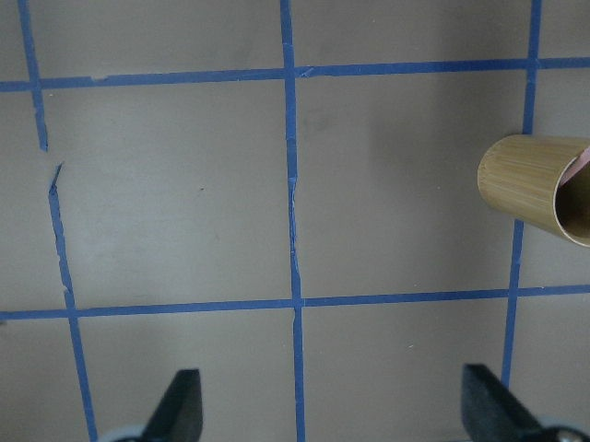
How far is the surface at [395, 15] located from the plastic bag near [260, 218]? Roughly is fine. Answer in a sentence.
This image doesn't seem to have a plastic bag in it.
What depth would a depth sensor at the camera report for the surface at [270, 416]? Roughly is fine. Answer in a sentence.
It's roughly 50 cm from the lens.
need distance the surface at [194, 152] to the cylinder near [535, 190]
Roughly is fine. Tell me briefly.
31 cm
